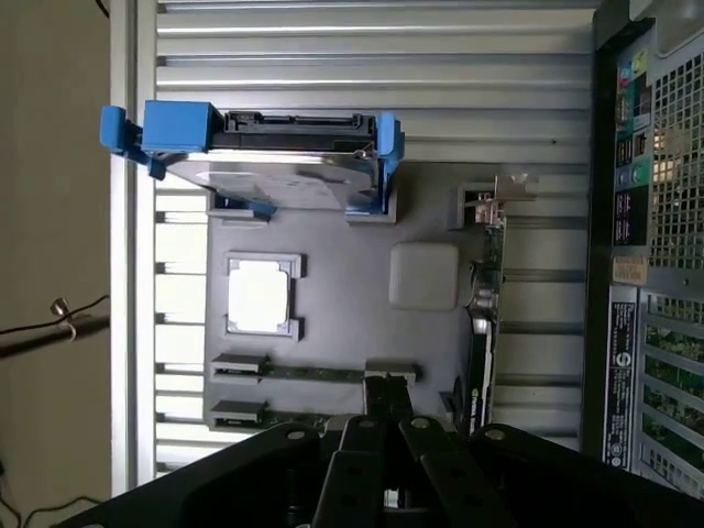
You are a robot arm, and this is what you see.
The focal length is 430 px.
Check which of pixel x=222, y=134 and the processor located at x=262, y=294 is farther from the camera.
processor located at x=262, y=294
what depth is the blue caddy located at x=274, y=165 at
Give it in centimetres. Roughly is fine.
18
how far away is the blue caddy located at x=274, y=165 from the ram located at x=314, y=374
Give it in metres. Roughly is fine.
0.18
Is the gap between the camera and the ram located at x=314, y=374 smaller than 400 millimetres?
Yes
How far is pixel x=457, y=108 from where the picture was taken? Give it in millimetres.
319
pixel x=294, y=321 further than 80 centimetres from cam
No
